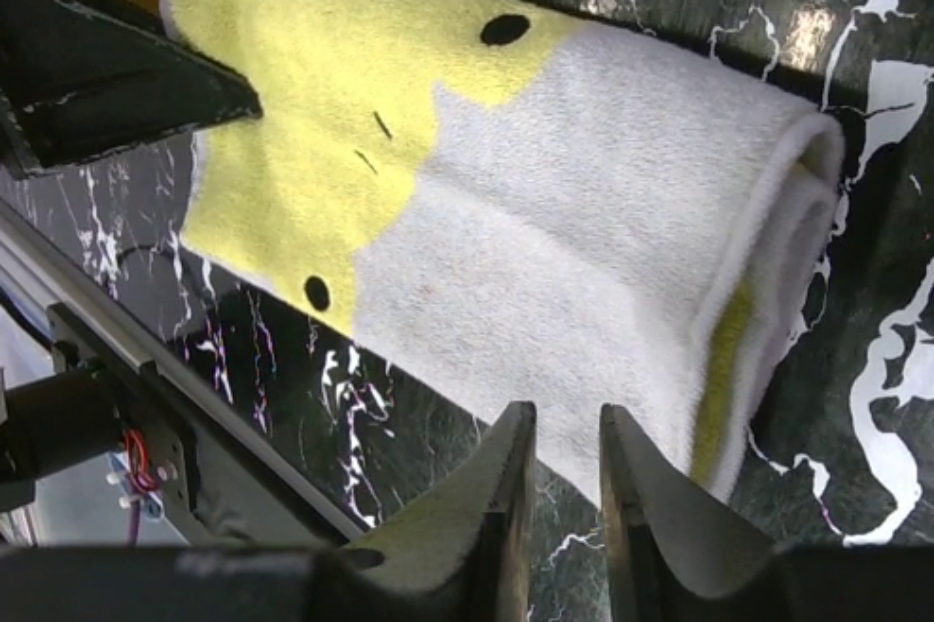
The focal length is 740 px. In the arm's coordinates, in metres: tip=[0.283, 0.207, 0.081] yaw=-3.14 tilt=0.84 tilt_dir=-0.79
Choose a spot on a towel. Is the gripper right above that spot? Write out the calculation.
Towel: pixel (553, 210)
Spot straight below the gripper: (682, 356)
Error right in the image ~ -0.045 m
Error up in the image ~ 0.032 m
Image right, in the arm's axes = (cos(yaw), sin(yaw)) = (cos(-3.14), sin(-3.14)) = (-1.000, -0.002)
Image up, in the arm's axes = (-sin(yaw), cos(yaw)) = (0.002, -1.000)
Move = error right * image right + error up * image up = -0.045 * (-1.000, -0.002) + 0.032 * (0.002, -1.000) = (0.045, -0.032) m
Goal = tip + move = (0.283, 0.207) + (0.045, -0.032) = (0.328, 0.175) m
Length of the move = sqrt(0.045**2 + (-0.032)**2) = 0.055 m
Lined up (within 0.02 m)? 0.055 >= 0.02, so no
